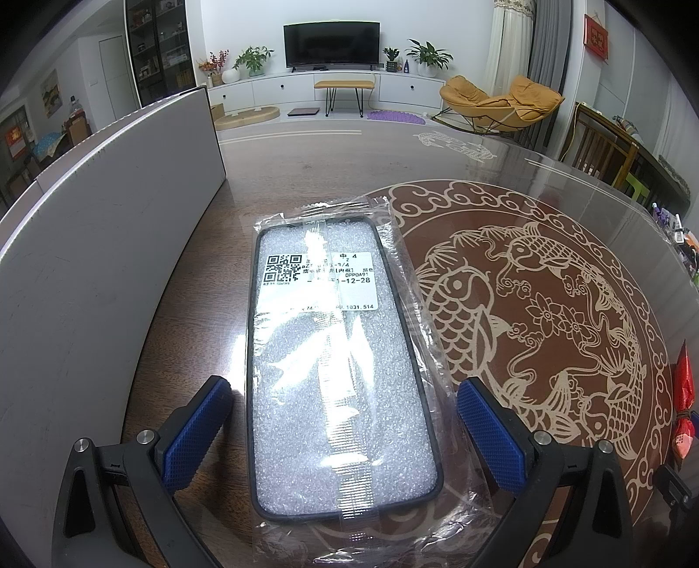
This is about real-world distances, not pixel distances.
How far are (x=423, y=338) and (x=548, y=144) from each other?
283.4 centimetres

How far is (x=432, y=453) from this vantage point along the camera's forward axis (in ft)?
0.326

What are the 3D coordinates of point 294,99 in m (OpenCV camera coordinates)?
(-0.472, -1.982, 2.120)

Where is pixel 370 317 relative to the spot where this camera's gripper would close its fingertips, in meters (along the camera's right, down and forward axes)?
(0.015, -0.025, 0.011)

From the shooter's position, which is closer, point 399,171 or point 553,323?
point 553,323

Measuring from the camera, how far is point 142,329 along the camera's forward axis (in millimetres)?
137

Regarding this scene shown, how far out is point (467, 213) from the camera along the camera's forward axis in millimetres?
211

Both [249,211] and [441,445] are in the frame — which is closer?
[441,445]

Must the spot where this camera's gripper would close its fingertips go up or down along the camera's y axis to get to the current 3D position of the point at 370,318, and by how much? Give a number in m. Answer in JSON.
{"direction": "up", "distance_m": 0.025}

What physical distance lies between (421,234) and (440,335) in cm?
8.5

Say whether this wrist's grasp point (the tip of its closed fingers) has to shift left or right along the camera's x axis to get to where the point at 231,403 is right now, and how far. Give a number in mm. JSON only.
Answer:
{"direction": "left", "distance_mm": 53}

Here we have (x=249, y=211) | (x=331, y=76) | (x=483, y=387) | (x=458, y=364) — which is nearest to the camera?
(x=483, y=387)

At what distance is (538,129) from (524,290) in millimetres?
2688

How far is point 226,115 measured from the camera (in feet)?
7.071

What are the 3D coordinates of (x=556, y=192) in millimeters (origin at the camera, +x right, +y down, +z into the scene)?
(302, -150, 267)

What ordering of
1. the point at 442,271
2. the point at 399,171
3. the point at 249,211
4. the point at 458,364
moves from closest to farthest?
the point at 458,364
the point at 442,271
the point at 249,211
the point at 399,171

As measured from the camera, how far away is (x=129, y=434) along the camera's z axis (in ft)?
0.336

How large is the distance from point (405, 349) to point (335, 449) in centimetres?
5.9

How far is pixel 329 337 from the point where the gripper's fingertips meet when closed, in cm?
1.7

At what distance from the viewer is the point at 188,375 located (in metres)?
0.128

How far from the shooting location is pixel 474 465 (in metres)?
0.097

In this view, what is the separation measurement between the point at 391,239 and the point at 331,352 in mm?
99

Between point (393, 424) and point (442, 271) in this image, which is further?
point (442, 271)

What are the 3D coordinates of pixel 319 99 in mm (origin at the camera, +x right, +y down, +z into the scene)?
(-222, -1927, 2086)

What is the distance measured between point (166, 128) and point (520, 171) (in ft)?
1.367

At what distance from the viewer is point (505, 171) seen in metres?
0.283

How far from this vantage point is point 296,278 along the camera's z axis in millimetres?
158
